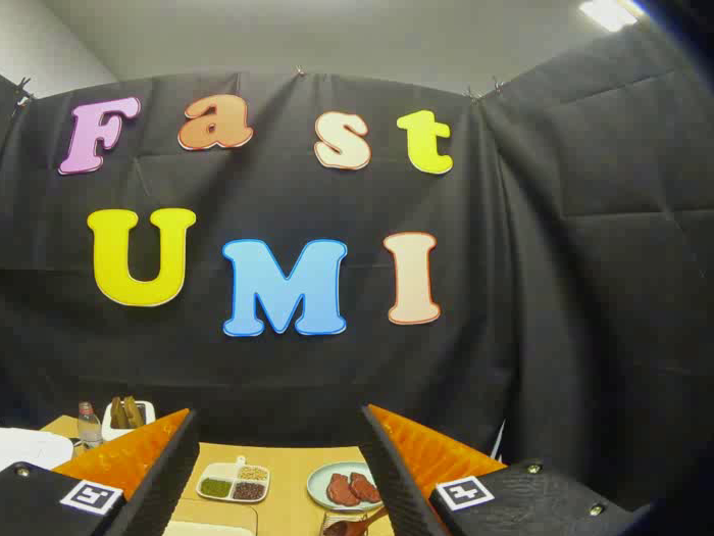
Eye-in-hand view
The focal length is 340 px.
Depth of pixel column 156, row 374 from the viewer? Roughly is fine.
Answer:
733 millimeters
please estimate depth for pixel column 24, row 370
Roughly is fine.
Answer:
563 millimeters
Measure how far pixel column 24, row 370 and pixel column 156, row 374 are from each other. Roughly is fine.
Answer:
487 millimeters
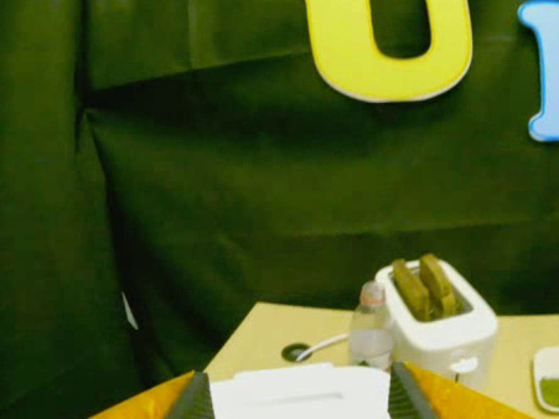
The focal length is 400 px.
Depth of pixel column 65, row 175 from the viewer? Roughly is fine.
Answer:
793 millimeters
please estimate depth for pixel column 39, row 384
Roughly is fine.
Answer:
679 millimeters
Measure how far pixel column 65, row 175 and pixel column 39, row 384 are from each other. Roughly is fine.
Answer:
541 millimeters
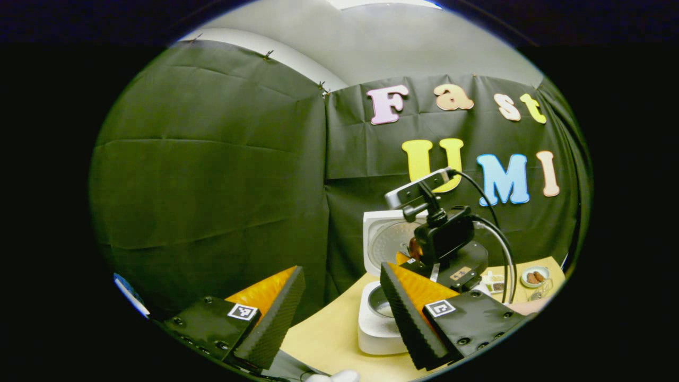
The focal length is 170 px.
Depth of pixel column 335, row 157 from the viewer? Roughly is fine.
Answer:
1140 millimeters
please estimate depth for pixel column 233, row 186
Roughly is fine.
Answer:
613 millimeters
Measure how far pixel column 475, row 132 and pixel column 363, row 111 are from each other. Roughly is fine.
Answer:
768 millimeters
